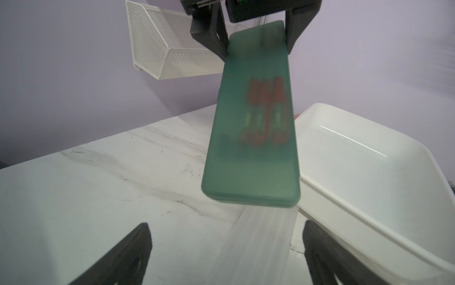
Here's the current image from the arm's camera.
* **gripper advance to level with the white bin at (378,194):** 0.182 metres
* **L/R of the white bin at (378,194) w.r.t. gripper:** right
* **range to the green case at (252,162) from gripper tips:** 0.046 metres
